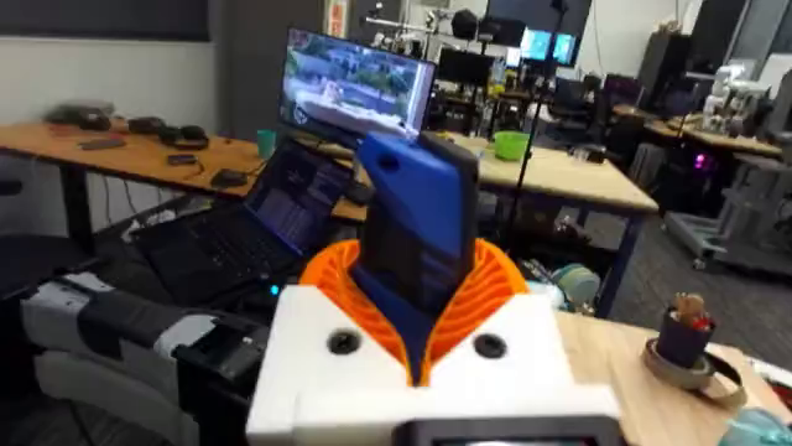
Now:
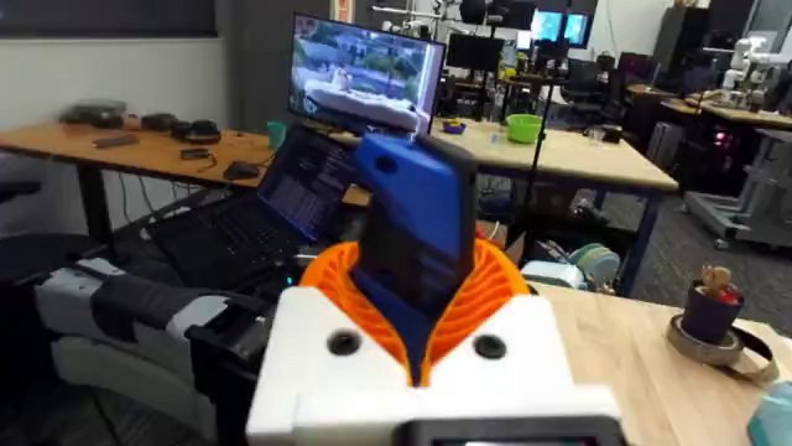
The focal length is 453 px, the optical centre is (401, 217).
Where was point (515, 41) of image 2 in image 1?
[505, 58]
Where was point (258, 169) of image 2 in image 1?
[246, 177]
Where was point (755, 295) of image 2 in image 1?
[730, 316]
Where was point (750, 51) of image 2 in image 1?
[730, 79]
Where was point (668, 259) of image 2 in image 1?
[648, 278]
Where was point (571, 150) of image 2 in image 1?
[556, 168]
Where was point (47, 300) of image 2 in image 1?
[33, 315]
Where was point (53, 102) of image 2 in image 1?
[38, 100]
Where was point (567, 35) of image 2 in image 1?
[555, 54]
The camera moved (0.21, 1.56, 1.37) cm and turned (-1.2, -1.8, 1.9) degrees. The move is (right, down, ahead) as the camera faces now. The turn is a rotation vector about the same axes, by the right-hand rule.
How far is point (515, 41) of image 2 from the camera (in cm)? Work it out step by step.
Same point in image 1: (505, 58)
Lens distortion: small
With the camera's turn undone = (505, 58) rotated by (1.2, 1.8, -1.9) degrees = (515, 42)
Disparity in y = 42 − 41 = 1 px, too small to triangulate
Depth by eye ≈ 584.4 cm
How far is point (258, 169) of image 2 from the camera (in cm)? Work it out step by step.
Same point in image 1: (246, 177)
Lens distortion: small
With the camera's turn undone = (246, 177) rotated by (1.2, 1.8, -1.9) degrees = (260, 173)
Disparity in y = 173 − 169 = 4 px, too small to triangulate
Depth by eye ≈ 164.6 cm
